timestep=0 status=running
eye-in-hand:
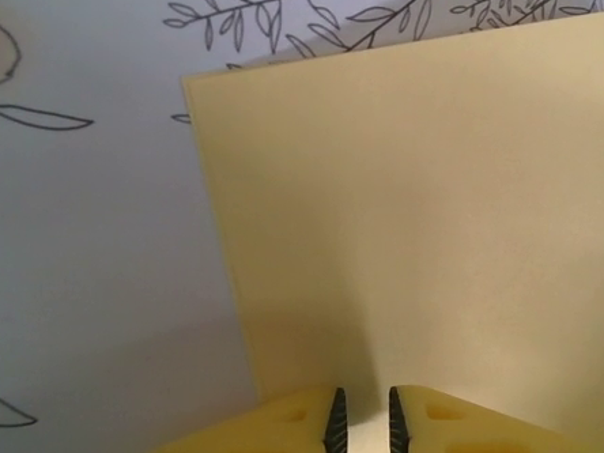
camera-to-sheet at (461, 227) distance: 9.9 centimeters
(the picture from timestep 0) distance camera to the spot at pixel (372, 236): 9.1 centimeters
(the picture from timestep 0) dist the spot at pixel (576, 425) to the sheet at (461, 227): 6.5 centimeters
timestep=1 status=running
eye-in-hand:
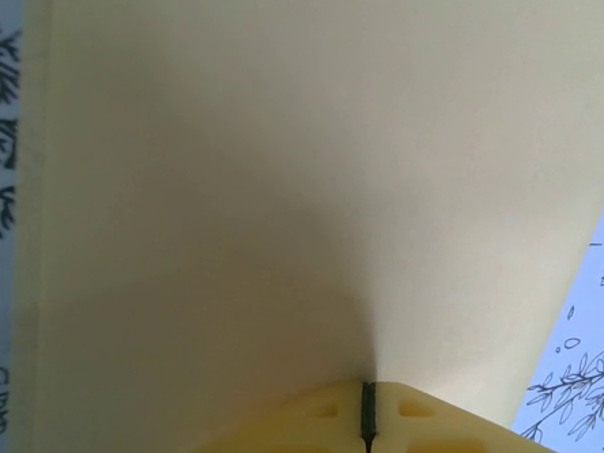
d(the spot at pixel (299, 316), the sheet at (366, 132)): 3.0 centimeters
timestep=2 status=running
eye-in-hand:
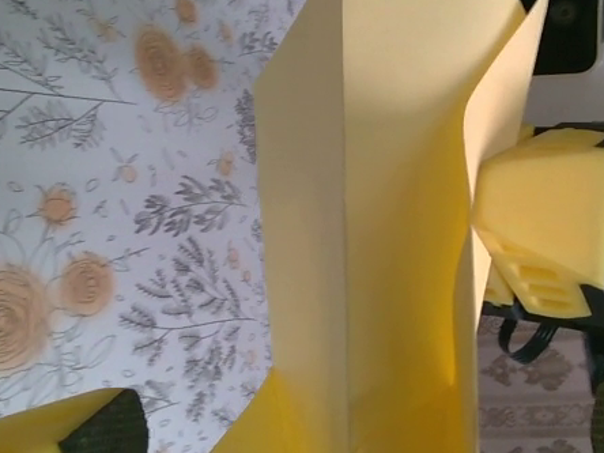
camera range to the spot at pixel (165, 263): 30.4 centimeters
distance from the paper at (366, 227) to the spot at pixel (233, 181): 29.0 centimeters
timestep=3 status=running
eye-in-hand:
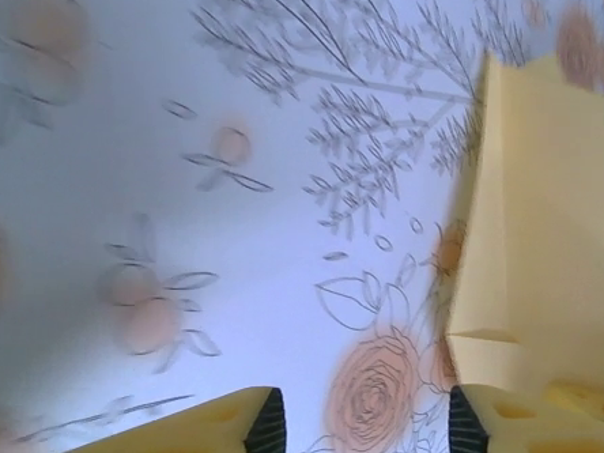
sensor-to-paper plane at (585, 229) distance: 17.9 centimeters
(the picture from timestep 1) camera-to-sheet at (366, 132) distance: 7.2 centimeters
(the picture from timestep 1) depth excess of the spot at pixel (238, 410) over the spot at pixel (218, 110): 2.1 centimeters
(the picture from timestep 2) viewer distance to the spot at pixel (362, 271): 9.5 centimeters
